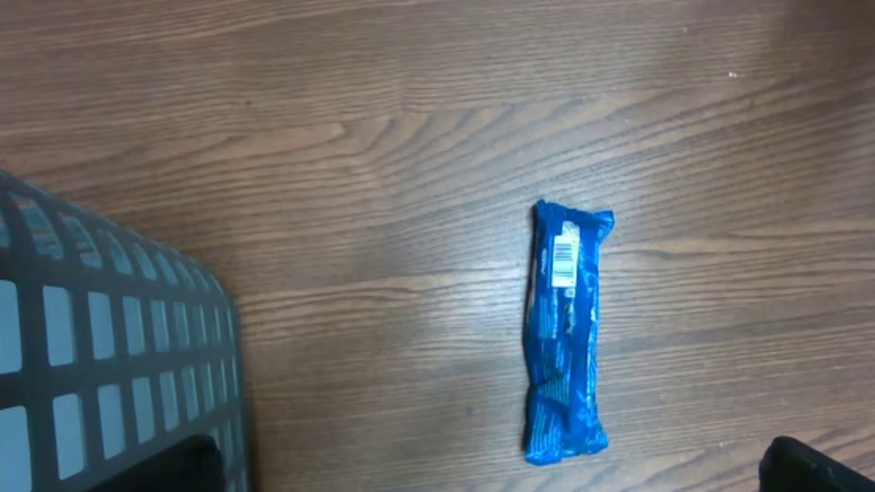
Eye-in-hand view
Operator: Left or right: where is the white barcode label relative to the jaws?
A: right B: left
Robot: A
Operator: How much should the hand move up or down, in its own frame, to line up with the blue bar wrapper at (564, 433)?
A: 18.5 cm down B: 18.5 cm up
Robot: A
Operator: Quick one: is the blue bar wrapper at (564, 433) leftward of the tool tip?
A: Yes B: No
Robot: B
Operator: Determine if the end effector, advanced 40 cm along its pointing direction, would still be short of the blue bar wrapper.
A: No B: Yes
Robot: A
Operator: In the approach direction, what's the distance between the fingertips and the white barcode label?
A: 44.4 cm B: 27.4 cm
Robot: B
